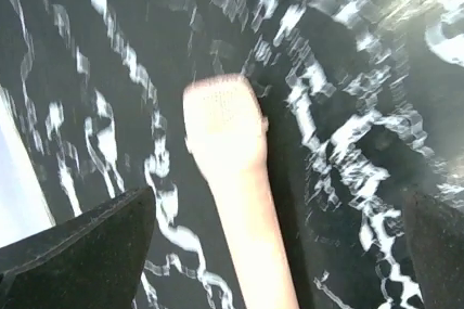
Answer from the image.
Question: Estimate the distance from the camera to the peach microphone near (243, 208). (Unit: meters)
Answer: about 0.252 metres

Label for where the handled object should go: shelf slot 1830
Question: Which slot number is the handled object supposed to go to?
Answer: It should go to shelf slot 1830.

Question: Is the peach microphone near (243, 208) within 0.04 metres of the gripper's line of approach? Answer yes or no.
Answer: no

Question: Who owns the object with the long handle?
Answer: I can't tell from the photo who owns it.

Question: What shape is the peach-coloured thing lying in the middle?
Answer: It is long and narrow, with a wider, roughly rectangular head at one end.

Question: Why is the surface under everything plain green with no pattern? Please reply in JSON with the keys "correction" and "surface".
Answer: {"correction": "The surface is not plain green; it has a pattern.", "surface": "black with white marble-like veins"}

